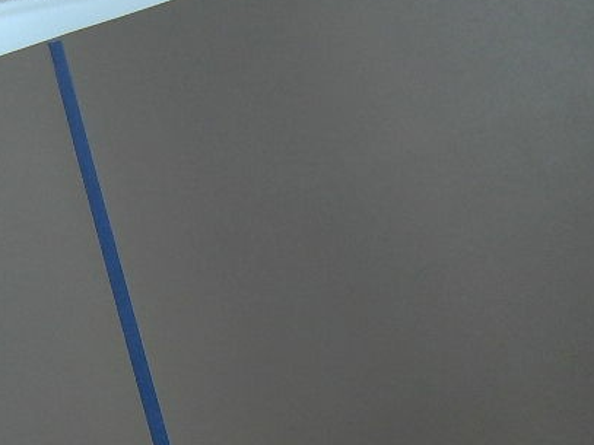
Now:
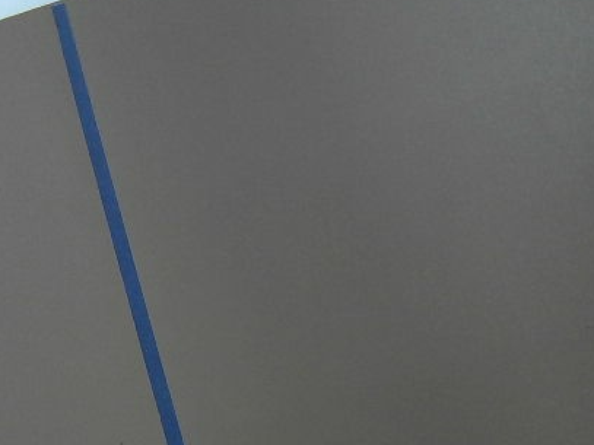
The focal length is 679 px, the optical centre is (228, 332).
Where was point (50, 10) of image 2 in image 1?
[47, 47]
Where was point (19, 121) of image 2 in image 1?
[17, 156]
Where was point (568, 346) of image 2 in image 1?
[556, 375]
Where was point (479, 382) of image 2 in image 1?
[468, 411]
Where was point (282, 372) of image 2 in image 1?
[274, 402]
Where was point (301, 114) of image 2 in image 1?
[292, 148]
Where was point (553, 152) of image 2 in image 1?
[539, 184]
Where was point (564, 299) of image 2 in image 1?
[551, 329]
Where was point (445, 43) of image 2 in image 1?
[433, 77]
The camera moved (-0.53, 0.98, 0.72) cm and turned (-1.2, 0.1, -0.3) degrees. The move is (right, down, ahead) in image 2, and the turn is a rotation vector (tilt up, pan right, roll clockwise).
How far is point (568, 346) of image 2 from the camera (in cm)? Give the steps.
In image 1: (556, 375)
Lens distortion: small
With the camera's turn undone = (556, 375) rotated by (1.2, -0.1, 0.3) degrees = (554, 362)
Shift in y = 362 − 346 = 16 px
Pixels from centre = 362 − 332 = 30 px
Depth = (focal length × move down − pixels from centre × move ahead) ÷ shift = (679 × 0.98 − 30 × 0.72) ÷ 16 = (665.42 − 21.6) ÷ 16 = 643.82 ÷ 16 = 40.2 cm
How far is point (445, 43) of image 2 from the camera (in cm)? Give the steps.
In image 1: (433, 77)
Lens distortion: small
With the camera's turn undone = (433, 77) rotated by (1.2, -0.1, 0.3) degrees = (435, 62)
Shift in y = 62 − 43 = 19 px
Pixels from centre = 62 − 332 = -270 px
Depth = (focal length × move down − pixels from centre × move ahead) ÷ shift = (679 × 0.98 − (-270) × 0.72) ÷ 19 = (665.42 − (-194.4)) ÷ 19 = 859.82 ÷ 19 = 45.3 cm
